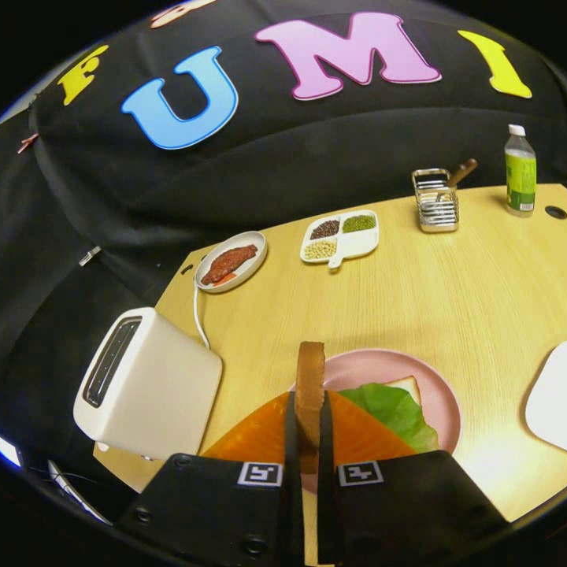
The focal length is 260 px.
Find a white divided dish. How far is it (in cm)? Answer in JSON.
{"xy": [356, 242], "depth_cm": 47.2}
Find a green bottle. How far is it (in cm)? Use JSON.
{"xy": [516, 183], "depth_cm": 31.6}
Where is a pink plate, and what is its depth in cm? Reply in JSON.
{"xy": [359, 367], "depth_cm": 28.8}
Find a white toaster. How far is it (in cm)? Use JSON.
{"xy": [153, 375], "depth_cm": 24.7}
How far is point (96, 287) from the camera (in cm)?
69.1
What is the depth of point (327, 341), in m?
0.353
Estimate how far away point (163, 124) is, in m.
0.439
